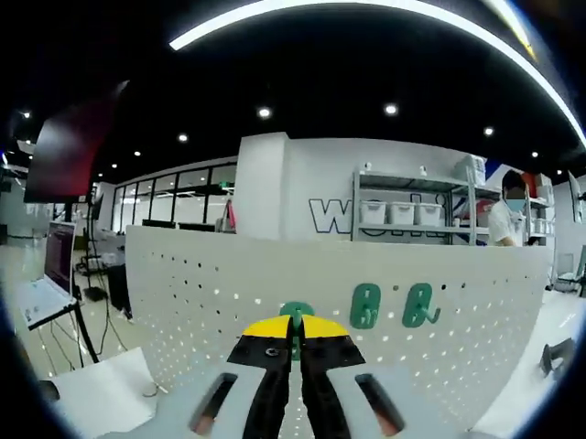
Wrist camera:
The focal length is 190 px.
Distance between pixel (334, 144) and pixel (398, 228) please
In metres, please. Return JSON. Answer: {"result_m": 1.56}
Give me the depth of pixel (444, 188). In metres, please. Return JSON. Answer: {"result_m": 1.95}
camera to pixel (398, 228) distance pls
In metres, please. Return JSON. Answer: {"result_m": 1.85}
